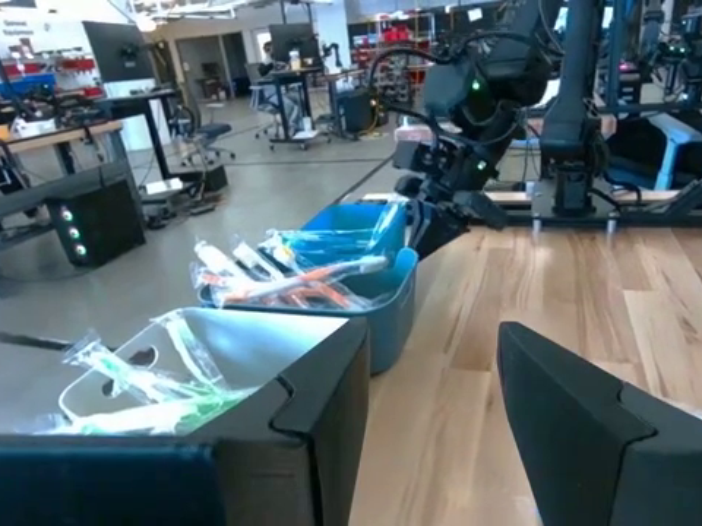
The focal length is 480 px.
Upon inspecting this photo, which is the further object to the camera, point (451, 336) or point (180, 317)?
point (451, 336)

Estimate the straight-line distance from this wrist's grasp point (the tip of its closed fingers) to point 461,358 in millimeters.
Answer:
358

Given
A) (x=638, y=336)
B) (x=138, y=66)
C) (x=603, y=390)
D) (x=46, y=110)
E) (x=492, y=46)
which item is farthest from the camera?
(x=138, y=66)

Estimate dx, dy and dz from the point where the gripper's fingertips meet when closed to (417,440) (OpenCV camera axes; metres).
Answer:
(0.032, 0.117, 0.253)

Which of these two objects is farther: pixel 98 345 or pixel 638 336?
pixel 638 336

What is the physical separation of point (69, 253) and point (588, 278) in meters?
3.543

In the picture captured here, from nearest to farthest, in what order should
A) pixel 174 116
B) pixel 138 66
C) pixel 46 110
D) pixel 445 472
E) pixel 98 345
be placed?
pixel 445 472, pixel 98 345, pixel 46 110, pixel 138 66, pixel 174 116

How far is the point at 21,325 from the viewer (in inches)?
104.19

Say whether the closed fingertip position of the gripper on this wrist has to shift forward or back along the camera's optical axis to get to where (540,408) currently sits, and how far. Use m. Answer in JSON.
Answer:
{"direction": "back", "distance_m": 0.028}

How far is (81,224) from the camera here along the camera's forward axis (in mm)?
3223

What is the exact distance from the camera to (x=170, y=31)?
15.961 ft

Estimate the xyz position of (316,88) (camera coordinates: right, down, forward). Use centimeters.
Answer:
(-38.6, -202.6, 556.1)

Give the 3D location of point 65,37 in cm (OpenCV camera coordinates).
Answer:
(-231.2, -183.8, 405.7)

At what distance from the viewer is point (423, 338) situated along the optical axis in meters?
0.489

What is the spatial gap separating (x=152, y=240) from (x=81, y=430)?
3566mm

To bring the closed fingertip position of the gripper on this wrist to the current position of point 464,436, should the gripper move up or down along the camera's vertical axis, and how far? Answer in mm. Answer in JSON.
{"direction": "down", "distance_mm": 114}

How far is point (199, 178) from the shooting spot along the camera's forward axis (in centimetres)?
442.0

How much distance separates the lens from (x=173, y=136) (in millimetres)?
4877

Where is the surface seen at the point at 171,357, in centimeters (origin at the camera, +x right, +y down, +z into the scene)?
(-14.8, 7.9, 40.7)

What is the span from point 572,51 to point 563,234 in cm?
25.3

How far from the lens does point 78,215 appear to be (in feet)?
10.502

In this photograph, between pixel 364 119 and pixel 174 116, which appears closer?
pixel 174 116

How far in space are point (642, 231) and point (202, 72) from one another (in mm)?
5230

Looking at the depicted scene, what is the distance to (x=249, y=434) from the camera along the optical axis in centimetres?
6.1

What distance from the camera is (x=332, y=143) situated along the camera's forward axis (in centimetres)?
538.7

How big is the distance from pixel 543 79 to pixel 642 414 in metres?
0.533

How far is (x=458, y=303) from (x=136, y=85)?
4.315 meters
